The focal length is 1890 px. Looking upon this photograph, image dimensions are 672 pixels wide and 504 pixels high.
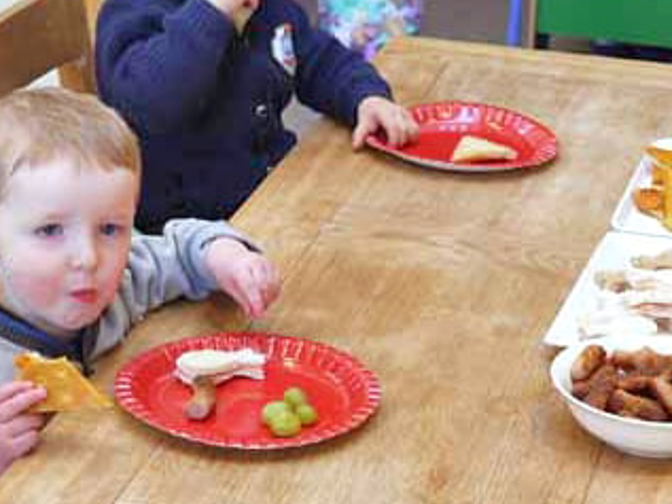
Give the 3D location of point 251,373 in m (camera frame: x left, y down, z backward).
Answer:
(0.07, 0.11, -1.67)

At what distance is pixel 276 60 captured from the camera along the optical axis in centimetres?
249

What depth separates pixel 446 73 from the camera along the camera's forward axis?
2514 millimetres

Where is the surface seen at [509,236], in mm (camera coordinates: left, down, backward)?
(-184, -17, -2000)

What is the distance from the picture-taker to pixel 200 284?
1.83m

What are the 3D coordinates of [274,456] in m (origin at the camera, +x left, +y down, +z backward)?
(0.05, 0.17, -1.54)

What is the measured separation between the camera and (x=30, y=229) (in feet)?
5.60

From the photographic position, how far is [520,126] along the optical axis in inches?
90.0

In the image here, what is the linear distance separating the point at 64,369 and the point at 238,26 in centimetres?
95

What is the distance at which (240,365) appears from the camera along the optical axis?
166 cm

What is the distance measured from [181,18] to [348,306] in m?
0.60

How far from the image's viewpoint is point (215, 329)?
5.84ft

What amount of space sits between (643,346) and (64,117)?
556 millimetres

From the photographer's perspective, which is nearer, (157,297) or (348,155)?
(157,297)

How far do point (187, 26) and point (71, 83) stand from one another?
1.10 ft

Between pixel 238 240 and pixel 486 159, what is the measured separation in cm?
47

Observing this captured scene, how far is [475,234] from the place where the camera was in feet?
6.57

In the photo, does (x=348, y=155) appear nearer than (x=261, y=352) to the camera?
No

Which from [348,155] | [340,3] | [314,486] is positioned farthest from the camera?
[340,3]

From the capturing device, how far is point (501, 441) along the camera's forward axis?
1573mm

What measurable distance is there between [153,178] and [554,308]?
2.56 ft

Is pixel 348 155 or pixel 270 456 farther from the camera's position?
pixel 348 155

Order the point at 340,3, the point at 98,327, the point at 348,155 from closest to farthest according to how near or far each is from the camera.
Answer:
the point at 98,327
the point at 348,155
the point at 340,3
